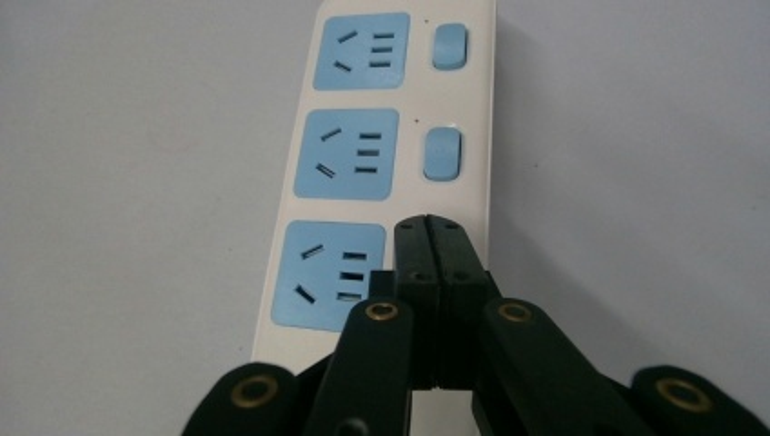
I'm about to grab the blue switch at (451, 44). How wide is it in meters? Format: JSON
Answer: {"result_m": 0.011}
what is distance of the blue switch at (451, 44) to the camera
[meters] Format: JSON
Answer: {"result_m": 0.138}
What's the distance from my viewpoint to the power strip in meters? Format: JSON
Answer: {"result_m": 0.133}
